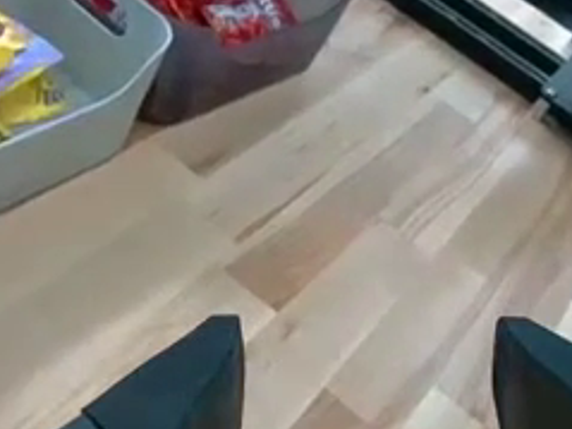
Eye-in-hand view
- Quick one: how much further out is the spot at pixel (484, 233) than the spot at pixel (15, 204)? Answer in cm.
= 12.0
- Are the camera and the spot at pixel (412, 46) separated by more than 50 cm? Return a boolean.
= true
- As seen in the photo, which lies farther from the camera: the spot at pixel (326, 293) or the spot at pixel (561, 111)?
= spot at pixel (561, 111)
- So how far is the spot at pixel (484, 233) from the spot at pixel (412, 46)? Answer in cm.
= 21.7
